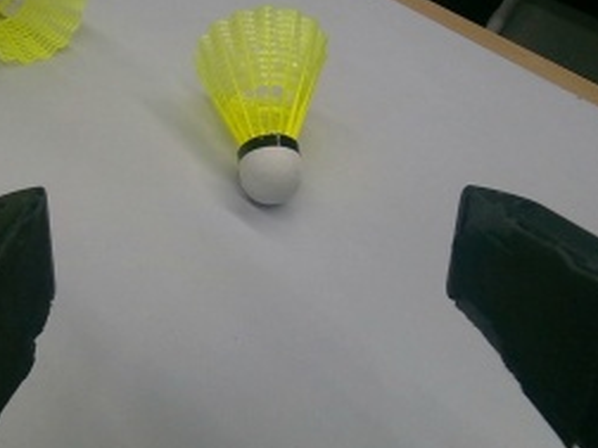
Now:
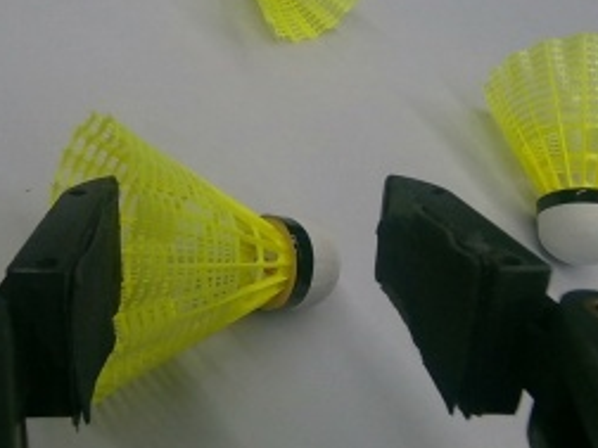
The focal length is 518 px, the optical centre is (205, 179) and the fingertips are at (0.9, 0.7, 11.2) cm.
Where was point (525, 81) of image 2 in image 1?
[210, 59]
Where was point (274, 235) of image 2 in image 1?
out of view
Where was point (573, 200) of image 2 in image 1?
[255, 147]
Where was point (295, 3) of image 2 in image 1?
[29, 31]
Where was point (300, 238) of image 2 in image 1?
out of view
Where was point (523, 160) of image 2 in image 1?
[227, 126]
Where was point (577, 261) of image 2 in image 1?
[273, 201]
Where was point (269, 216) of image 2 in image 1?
out of view
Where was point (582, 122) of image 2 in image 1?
[251, 82]
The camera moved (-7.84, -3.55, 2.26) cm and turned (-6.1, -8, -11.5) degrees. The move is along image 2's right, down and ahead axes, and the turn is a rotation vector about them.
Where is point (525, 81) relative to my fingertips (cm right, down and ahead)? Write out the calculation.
Match in image 1: (210, 59)
Lens distortion: small
With the camera's turn undone = (210, 59) rotated by (6.1, 8, 11.5) degrees = (315, 8)
Parallax in x = 315 - 525 = -210 px
Pixels from centre = 315 - 205 = 110 px
Depth = (focal length * move right - pixels from centre * move ahead) / parallax = (518 * (-7.84) - 110 * 2.26) / (-210) = (-4061.12 - 248.6) / (-210) = -4309.72 / (-210) = 20.5 cm
Right of the camera = (x - centre x) * depth / focal length = (525 - 205) * 20.5 / 518 = 12.7 cm
Down from the camera = (y - centre y) * depth / focal length = (81 - 179) * 20.5 / 518 = -3.9 cm
From the fingertips = (right, down, depth) - fingertips = (12.7, -3.9, 20.5) - (0.9, 0.7, 11.2) = (11.8, -4.6, 9.3) cm
If I closed now, would that point be between the fingertips? no
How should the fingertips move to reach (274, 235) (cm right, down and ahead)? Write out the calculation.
Match in image 1: out of view, so can't triangulate
Depth by eye: about 13.7 cm
Right of the camera = (x - centre x) * depth / focal length = (274 - 205) * 13.7 / 518 = 1.8 cm
Down from the camera = (y - centre y) * depth / focal length = (235 - 179) * 13.7 / 518 = 1.5 cm
From the fingertips = (right, down, depth) - fingertips = (1.8, 1.5, 13.7) - (0.9, 0.7, 11.2) = (0.9, 0.8, 2.5) cm
If I closed now, would that point be between the fingertips? no
